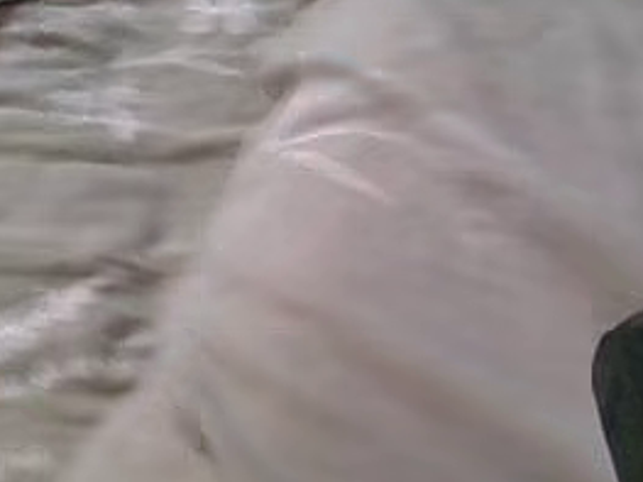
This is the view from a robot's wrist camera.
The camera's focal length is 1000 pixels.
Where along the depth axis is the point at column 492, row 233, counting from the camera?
From the look of it, the point at column 492, row 233 is 267 mm from the camera.

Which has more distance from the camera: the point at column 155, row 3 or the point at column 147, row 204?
Between the point at column 155, row 3 and the point at column 147, row 204, the one that lies farther from the camera is the point at column 155, row 3.

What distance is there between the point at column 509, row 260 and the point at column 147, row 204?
The actual distance between the point at column 509, row 260 and the point at column 147, row 204 is close to 164 mm.

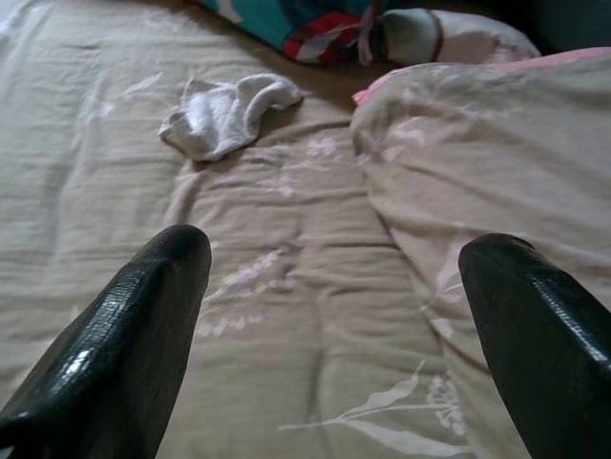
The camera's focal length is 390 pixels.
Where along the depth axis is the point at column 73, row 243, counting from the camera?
From the look of it, the point at column 73, row 243 is 367 mm from the camera.

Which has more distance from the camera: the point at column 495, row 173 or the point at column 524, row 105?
Between the point at column 495, row 173 and the point at column 524, row 105, the one that lies farther from the camera is the point at column 524, row 105.

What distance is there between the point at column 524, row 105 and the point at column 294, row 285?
The actual distance between the point at column 524, row 105 and the point at column 294, row 285 is close to 279 mm.

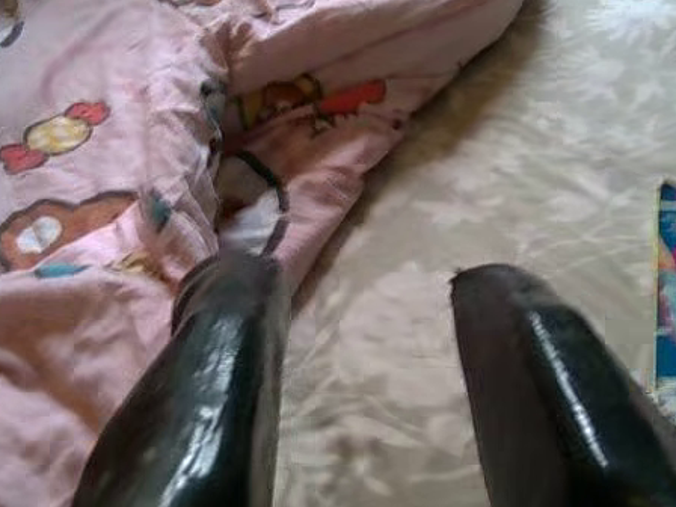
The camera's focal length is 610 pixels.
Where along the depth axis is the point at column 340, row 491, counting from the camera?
From the look of it, the point at column 340, row 491 is 292 mm from the camera.

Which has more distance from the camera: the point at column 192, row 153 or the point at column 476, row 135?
Between the point at column 192, row 153 and the point at column 476, row 135, the one that lies farther from the camera is the point at column 476, row 135.

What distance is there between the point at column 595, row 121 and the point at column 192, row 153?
The actual distance between the point at column 595, row 121 and the point at column 192, row 153 is close to 293 mm.

